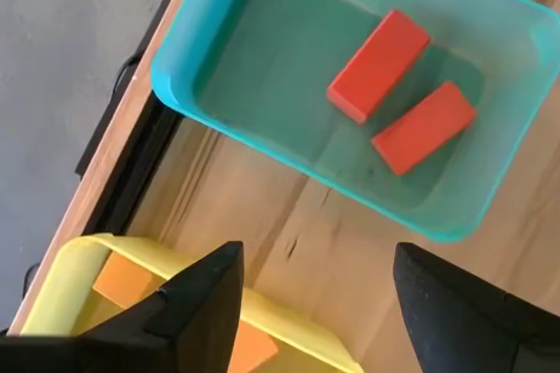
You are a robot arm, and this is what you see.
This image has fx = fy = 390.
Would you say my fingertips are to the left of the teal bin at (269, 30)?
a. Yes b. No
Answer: b
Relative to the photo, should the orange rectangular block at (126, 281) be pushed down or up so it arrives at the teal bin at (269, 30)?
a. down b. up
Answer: b
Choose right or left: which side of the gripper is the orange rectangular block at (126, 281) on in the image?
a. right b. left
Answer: b
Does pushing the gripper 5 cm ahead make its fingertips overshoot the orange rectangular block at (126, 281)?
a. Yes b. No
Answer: b
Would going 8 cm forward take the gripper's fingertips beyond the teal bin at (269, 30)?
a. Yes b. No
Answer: b
